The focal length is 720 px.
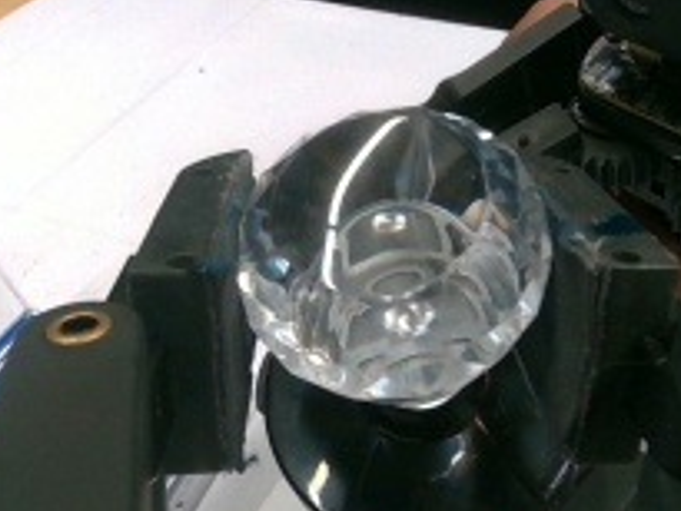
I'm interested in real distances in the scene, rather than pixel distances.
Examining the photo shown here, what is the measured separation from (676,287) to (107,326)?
6.3cm

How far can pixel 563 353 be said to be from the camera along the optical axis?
9.2cm

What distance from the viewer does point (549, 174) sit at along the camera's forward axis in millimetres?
105

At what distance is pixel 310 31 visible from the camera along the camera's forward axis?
0.479 meters

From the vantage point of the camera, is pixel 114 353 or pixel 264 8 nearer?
pixel 114 353

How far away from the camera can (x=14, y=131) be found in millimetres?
387

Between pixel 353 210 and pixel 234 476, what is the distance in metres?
0.165

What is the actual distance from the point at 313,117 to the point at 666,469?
342 millimetres

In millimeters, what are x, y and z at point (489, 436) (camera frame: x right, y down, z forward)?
(21, 26, 103)

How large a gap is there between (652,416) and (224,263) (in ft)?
0.174

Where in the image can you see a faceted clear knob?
(393, 260)

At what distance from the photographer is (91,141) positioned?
381 mm

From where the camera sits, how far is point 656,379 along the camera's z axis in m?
0.083

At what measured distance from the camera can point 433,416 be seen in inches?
4.06

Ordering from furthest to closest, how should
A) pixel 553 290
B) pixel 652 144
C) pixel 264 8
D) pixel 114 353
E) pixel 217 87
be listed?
1. pixel 264 8
2. pixel 217 87
3. pixel 652 144
4. pixel 553 290
5. pixel 114 353

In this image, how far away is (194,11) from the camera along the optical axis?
50.0 cm

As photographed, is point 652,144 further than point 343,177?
Yes

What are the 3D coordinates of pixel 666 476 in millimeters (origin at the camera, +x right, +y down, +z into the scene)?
(36, 24, 78)
